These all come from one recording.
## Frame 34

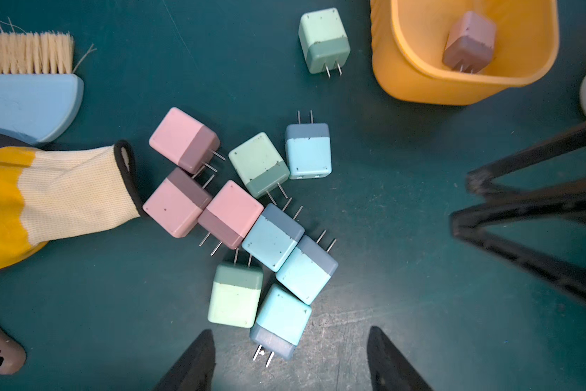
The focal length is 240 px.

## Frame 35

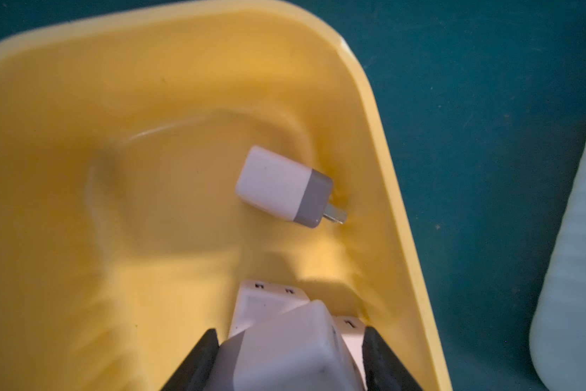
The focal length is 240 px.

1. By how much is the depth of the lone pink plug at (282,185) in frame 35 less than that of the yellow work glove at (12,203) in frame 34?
55 millimetres
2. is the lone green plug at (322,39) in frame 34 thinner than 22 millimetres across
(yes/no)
No
